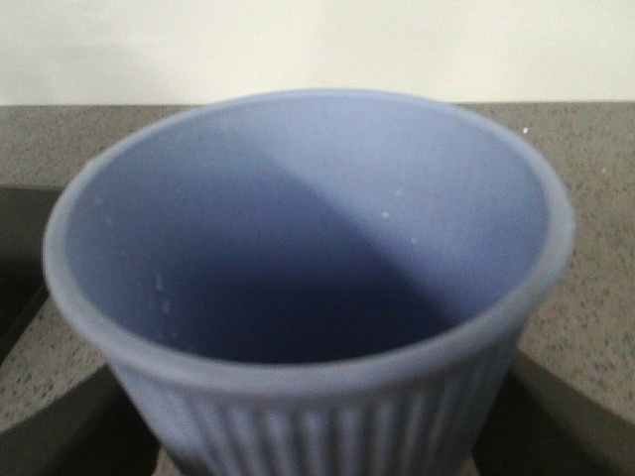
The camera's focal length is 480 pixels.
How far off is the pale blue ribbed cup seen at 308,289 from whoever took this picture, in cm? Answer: 14.5
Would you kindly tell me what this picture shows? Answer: A close-up view shows a blue cup with a ribbed outside between dark gripper fingers, over a speckled grey surface with a pale area behind it.
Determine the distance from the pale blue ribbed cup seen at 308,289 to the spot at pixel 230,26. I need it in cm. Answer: 25.5
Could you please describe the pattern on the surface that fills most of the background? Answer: It is grey with many small, light speckles.
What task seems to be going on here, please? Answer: The gripper seems to be picking up or holding an object between its dark fingers, though it isn't clear which.
